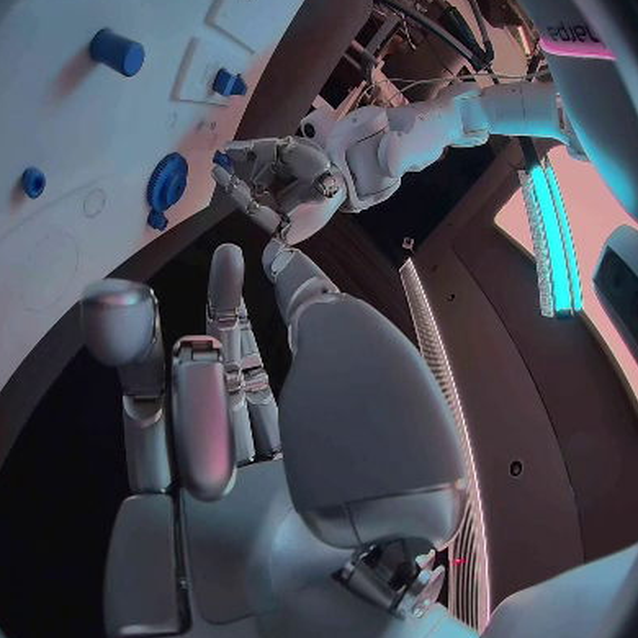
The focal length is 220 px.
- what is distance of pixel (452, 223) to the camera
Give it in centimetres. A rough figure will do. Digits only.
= 245
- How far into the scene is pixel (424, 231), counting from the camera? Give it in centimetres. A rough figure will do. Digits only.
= 271
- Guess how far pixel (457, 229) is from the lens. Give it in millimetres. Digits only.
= 2329
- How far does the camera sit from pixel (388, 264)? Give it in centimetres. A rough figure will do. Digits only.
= 264
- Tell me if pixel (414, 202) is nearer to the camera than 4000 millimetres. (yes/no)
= yes
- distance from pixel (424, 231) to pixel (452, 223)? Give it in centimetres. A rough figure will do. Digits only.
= 38
